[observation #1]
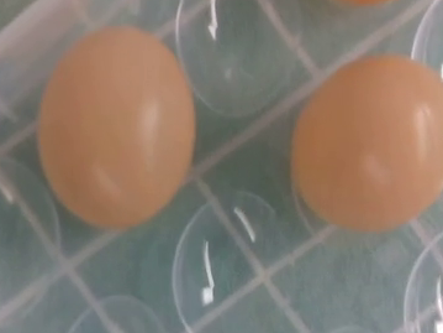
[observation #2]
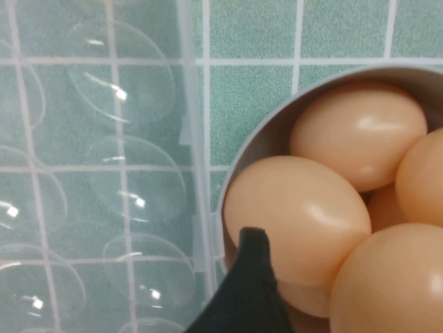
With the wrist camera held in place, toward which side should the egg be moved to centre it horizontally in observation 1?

right

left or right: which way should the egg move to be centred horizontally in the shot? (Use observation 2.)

left

